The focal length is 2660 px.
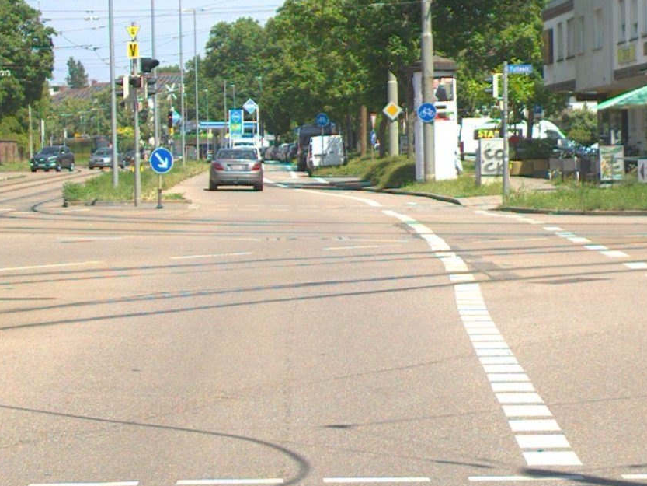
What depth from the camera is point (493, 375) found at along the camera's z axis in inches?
678

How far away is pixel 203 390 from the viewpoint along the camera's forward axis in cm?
1623

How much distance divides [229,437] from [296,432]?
35cm

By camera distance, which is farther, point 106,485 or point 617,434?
point 617,434

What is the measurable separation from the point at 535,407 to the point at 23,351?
546cm

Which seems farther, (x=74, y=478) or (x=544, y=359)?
(x=544, y=359)

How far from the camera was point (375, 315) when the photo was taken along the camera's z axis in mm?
23266

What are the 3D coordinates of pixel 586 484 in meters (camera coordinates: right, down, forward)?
(1.17, 1.07, 11.87)

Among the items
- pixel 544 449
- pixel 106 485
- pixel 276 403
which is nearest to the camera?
pixel 106 485

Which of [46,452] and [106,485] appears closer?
[106,485]

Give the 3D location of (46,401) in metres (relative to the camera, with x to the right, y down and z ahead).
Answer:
(-1.64, 0.93, 15.73)

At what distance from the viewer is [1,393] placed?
16321 millimetres

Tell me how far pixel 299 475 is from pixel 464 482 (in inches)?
31.7

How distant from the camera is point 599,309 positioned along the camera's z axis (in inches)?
924

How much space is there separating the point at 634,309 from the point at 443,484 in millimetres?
11687

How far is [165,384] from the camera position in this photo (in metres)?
16.8

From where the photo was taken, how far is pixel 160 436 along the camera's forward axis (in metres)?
14.0

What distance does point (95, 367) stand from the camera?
1796cm

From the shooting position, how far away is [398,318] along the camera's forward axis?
22.7 meters

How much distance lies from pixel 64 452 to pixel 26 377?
3955 millimetres

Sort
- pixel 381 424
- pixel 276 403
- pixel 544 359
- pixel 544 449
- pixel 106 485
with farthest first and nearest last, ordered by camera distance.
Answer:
pixel 544 359 > pixel 276 403 > pixel 381 424 > pixel 544 449 > pixel 106 485

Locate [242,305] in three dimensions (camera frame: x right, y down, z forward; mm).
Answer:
(-749, 579, 24584)

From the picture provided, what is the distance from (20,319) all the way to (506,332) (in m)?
4.44
